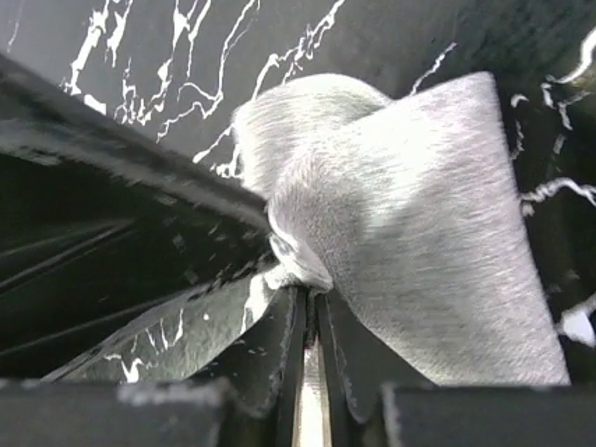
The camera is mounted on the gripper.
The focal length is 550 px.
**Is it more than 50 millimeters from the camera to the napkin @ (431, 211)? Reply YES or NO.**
YES

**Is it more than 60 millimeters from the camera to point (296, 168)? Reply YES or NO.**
YES

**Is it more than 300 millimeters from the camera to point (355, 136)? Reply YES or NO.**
NO

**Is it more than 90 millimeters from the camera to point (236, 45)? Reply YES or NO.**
YES

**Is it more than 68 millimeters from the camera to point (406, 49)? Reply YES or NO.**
YES

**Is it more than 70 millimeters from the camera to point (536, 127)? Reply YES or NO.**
YES

